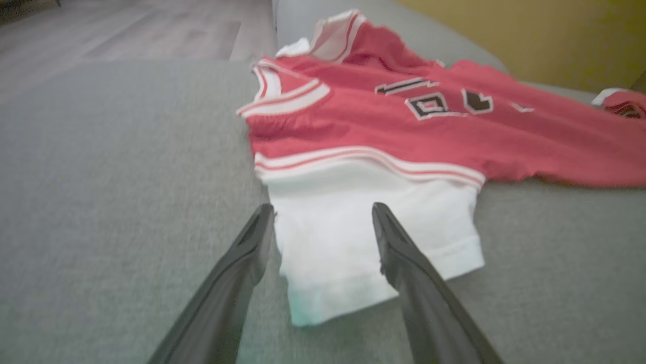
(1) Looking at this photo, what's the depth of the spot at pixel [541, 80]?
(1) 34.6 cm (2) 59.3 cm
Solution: (2) 59.3 cm
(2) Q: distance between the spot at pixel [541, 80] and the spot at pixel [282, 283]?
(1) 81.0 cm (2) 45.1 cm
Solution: (1) 81.0 cm
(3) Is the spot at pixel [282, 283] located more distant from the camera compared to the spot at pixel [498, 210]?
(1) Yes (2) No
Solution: (2) No
